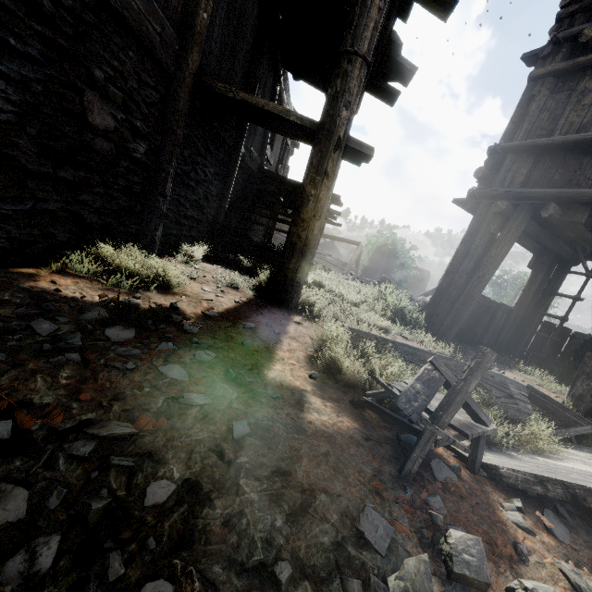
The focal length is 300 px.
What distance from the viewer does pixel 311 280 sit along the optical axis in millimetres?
7602

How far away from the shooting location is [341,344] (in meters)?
2.44

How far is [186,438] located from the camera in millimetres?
1320

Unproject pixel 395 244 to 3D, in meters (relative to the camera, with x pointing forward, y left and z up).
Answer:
(40.94, -13.75, 7.10)

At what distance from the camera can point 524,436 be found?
2.23m

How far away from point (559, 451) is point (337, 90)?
4361 millimetres

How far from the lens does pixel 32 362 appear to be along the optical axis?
4.63ft

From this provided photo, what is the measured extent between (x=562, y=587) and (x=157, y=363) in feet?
7.17

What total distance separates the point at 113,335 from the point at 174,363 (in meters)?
0.44

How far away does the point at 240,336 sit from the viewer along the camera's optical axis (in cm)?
261

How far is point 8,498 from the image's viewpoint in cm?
92

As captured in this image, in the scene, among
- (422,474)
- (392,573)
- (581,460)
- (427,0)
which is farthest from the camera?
(427,0)

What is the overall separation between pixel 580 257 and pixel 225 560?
8.78 metres

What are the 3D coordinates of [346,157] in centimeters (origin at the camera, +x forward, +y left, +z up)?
(471, -80, 220)

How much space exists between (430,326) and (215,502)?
18.7 feet

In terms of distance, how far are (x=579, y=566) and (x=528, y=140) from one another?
20.5 feet

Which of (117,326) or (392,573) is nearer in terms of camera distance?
(392,573)

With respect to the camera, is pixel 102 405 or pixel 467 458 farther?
pixel 467 458

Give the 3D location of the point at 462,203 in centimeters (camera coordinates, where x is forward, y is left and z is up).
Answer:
(614, -344, 193)

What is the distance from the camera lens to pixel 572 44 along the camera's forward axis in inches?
199

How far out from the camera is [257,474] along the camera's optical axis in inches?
50.4

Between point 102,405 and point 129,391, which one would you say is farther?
point 129,391

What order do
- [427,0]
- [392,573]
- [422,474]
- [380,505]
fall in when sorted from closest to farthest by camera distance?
[392,573] < [380,505] < [422,474] < [427,0]
